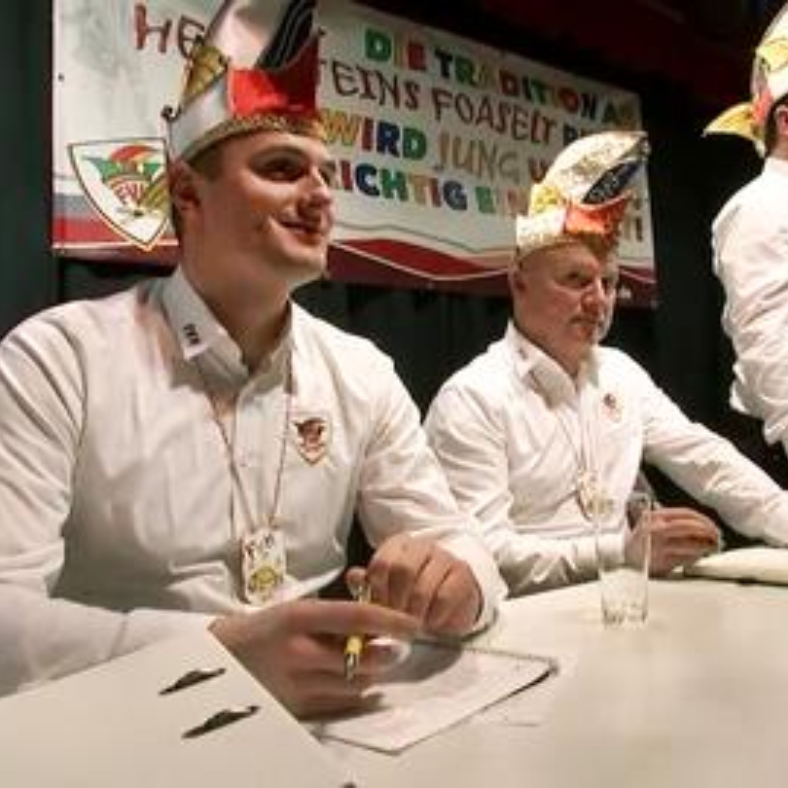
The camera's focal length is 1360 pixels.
object length the glass of water at pixel (626, 564) = 16 centimeters
the glass of water at pixel (626, 564) span across = 6 centimeters
the notebook on table at pixel (436, 693) depth = 130 centimeters
the glass of water at pixel (626, 564) camera range = 164 centimeters
